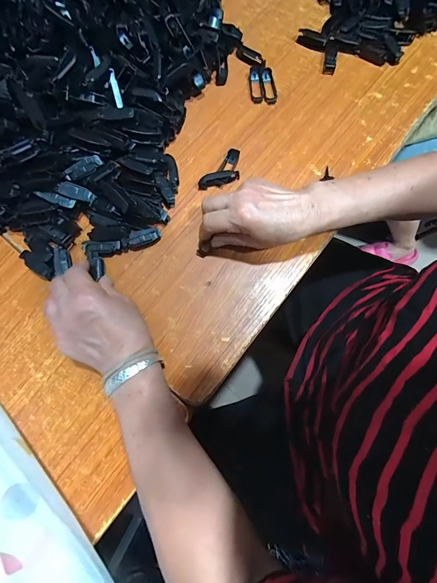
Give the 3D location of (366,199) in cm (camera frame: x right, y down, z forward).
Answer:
(15.7, -9.8, 29.7)

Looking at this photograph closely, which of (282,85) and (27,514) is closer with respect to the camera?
(27,514)

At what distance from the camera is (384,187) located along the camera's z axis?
296 mm

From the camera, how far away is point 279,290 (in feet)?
1.180

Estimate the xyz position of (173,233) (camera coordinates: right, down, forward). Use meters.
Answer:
(-0.058, -0.078, 0.386)

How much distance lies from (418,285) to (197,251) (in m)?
0.242

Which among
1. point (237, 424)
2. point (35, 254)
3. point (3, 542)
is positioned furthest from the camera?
point (237, 424)

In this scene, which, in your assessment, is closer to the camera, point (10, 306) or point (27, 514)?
point (27, 514)

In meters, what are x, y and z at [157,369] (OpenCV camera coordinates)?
(-0.060, 0.077, 0.302)

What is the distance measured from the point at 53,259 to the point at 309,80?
442 millimetres

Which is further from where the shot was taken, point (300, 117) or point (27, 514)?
point (300, 117)

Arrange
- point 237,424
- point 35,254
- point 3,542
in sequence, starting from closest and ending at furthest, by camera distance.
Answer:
point 3,542
point 35,254
point 237,424

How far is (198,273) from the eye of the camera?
373mm

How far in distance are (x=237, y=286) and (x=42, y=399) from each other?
262 mm

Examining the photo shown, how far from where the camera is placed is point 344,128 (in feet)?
1.288

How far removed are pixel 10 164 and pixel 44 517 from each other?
0.377 metres

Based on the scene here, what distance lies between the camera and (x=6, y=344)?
37.6 centimetres

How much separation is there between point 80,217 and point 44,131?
0.109m

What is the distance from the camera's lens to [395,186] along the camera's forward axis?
29.3 centimetres

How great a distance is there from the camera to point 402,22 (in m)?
0.397

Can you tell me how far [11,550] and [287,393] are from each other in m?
0.329

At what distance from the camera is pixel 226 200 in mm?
313

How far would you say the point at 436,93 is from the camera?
0.386 meters
